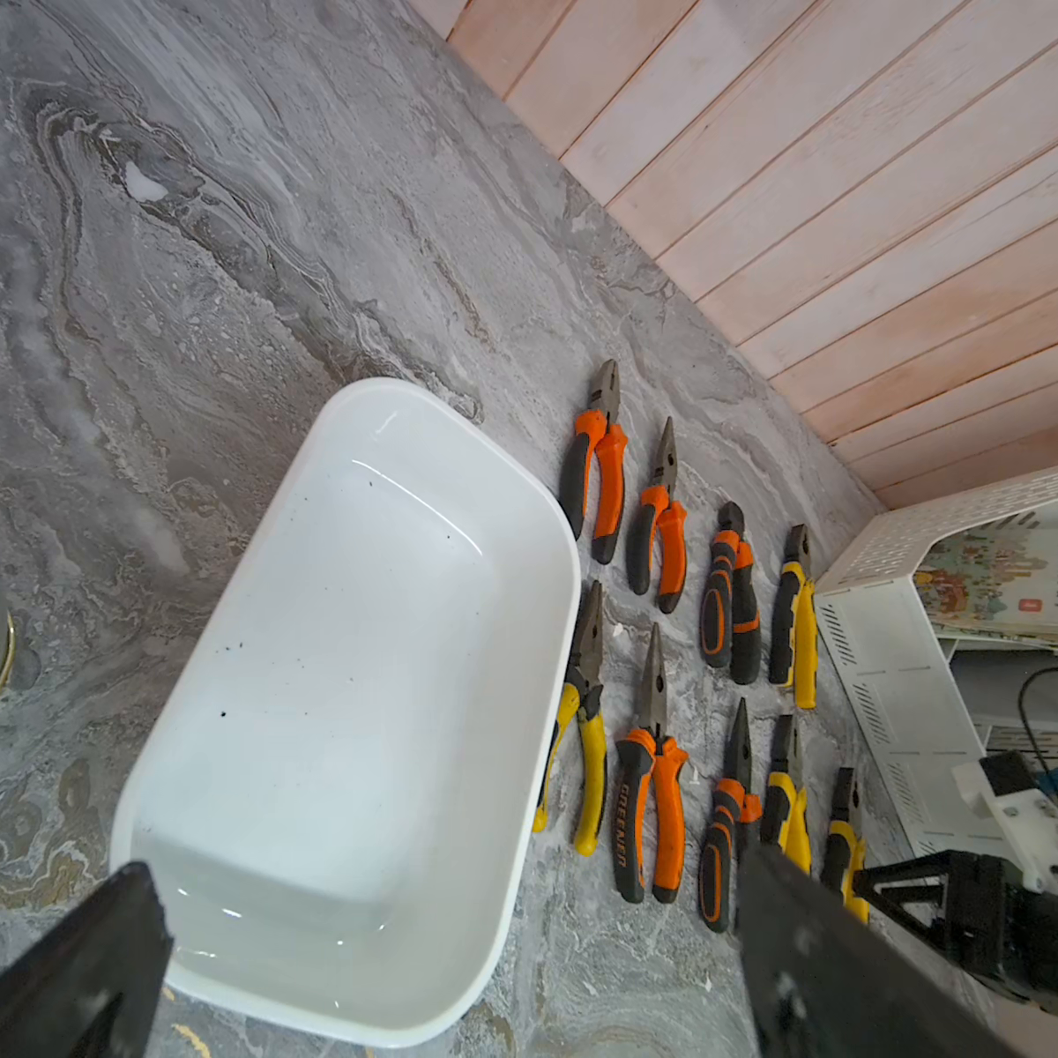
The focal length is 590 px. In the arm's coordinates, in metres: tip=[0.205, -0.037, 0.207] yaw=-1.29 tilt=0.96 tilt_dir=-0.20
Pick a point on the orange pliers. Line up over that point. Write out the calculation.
Orange pliers: pixel (598, 438)
Where the gripper would land: (192, 808)
Gap right in the image ≈ 0.244 m
Gap up in the image ≈ 0.226 m
Image right, in the arm's axes = (cos(yaw), sin(yaw)) = (cos(-1.29), sin(-1.29)) = (0.277, -0.961)
Image up, in the arm's axes = (-sin(yaw), cos(yaw)) = (0.961, 0.277)
Move = gap right × image right + gap up × image up = 0.244 × (0.277, -0.961) + 0.226 × (0.961, 0.277) = (0.285, -0.172) m
New position = tip + move = (0.205, -0.037) + (0.285, -0.172) = (0.490, -0.209) m
Distance to move = √(0.285² + (-0.172)²) = 0.333 m
Lined up already (within 0.02 m)? 0.333 ≥ 0.02, so no
